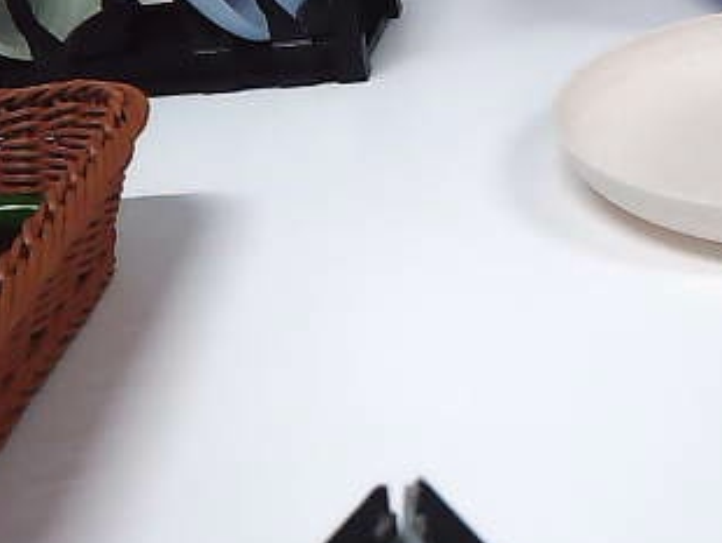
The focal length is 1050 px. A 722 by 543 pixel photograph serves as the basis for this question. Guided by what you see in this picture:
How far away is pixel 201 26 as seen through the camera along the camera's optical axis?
0.60 m

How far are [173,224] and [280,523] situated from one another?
0.20 meters

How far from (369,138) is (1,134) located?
0.547ft

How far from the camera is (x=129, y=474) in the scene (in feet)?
1.05

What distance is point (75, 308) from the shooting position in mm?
377

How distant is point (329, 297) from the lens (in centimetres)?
38.9

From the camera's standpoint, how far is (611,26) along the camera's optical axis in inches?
22.97

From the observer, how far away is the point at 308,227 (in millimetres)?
440

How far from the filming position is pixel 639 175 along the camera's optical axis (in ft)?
1.38

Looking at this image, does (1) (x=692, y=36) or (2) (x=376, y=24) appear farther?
(2) (x=376, y=24)

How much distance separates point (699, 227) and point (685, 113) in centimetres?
11.9

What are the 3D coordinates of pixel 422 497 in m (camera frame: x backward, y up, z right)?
(-0.122, -0.026, 0.007)

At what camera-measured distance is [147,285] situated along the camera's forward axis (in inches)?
16.44

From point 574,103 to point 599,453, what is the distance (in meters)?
0.20

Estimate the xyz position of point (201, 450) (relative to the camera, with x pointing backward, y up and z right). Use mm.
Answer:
(-323, -55, -49)

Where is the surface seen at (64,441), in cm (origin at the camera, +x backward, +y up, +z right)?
(-33.8, -5.4, -9.5)

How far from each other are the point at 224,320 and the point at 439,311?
0.260 ft

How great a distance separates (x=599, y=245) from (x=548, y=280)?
0.03 metres

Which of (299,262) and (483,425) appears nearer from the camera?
(483,425)

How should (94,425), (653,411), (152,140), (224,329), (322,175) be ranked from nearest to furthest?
1. (653,411)
2. (94,425)
3. (224,329)
4. (322,175)
5. (152,140)

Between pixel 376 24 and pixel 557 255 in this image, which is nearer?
pixel 557 255

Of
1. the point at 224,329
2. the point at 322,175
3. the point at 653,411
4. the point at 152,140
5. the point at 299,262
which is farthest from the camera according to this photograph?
the point at 152,140

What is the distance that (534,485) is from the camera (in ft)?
0.94
